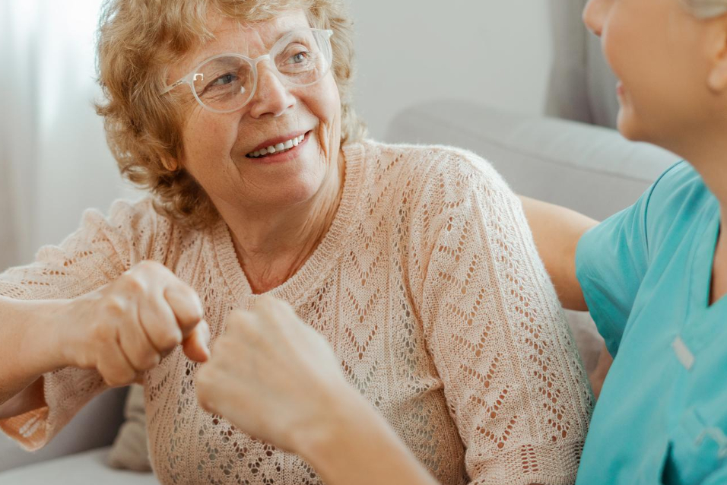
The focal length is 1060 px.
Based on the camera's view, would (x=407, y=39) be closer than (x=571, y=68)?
No

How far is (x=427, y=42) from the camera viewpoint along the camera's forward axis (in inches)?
94.5

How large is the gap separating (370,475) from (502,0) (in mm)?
1595

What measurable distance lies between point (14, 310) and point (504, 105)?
1.35 metres

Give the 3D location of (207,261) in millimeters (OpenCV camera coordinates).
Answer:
(-205, 24, 1381)

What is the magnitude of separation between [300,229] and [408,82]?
122 centimetres

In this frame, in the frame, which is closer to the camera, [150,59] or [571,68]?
[150,59]

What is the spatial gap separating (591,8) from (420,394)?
0.51 m

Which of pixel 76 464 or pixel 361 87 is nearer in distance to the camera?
pixel 76 464

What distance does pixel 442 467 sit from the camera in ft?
4.00

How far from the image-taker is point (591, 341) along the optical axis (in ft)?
4.54

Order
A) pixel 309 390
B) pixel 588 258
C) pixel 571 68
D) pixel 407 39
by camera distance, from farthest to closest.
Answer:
1. pixel 407 39
2. pixel 571 68
3. pixel 588 258
4. pixel 309 390

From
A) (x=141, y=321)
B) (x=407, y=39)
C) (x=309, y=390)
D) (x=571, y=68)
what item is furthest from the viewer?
(x=407, y=39)

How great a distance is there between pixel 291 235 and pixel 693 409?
0.62m

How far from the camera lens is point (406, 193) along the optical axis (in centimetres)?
127

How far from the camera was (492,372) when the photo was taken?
3.65 ft

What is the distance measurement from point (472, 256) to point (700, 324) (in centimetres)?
32

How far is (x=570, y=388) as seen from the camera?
111 cm

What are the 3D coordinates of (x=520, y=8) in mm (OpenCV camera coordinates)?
(314, -469, 2171)

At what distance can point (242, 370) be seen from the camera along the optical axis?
0.84 m

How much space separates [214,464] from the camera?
1.28 m

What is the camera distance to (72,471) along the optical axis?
2.03m

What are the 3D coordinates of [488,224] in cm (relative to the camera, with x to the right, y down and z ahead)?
(14, -2, 118)
